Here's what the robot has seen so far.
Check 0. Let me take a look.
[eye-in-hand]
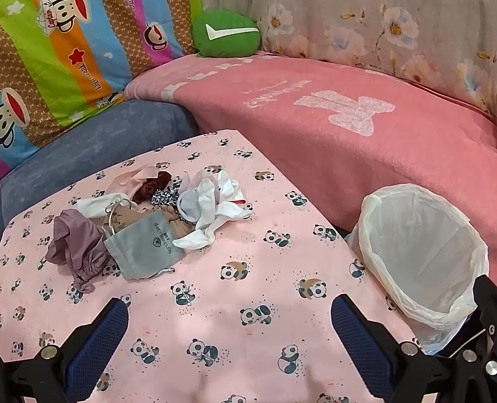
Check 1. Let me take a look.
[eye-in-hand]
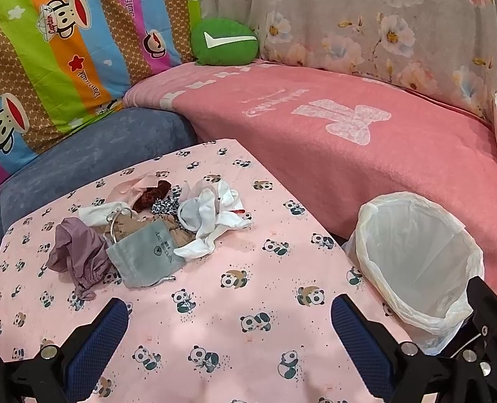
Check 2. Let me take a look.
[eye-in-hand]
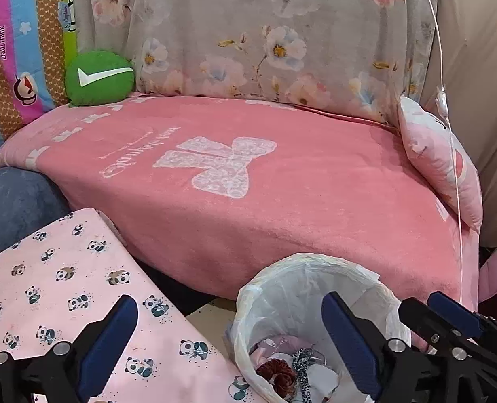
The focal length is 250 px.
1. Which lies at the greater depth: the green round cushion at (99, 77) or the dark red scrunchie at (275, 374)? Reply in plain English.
The green round cushion, by depth.
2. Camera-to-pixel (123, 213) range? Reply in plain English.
About 47.0 cm from the camera.
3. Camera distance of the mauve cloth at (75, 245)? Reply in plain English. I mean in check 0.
The camera is 25.6 cm from the mauve cloth at (75, 245).
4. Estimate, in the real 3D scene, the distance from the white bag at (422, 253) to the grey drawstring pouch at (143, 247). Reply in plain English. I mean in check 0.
Approximately 50.3 cm.
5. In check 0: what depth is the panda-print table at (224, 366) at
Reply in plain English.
Close to 21.5 cm.
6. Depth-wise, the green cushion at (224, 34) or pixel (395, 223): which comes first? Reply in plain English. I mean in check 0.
Pixel (395, 223), by the look of it.
